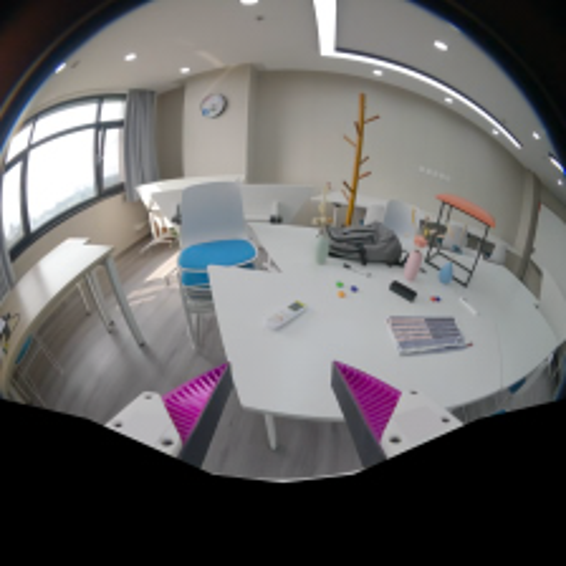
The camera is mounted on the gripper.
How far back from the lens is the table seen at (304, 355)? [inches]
approximately 24.0 inches
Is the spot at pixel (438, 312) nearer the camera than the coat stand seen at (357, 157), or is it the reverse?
the spot at pixel (438, 312)
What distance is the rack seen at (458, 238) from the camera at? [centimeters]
approximately 220.5 centimeters
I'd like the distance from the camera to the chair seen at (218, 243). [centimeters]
approximately 134.5 centimeters
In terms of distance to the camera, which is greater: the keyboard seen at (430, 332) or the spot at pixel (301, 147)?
the spot at pixel (301, 147)
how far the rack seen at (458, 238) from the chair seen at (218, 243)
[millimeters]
approximately 2901 millimeters
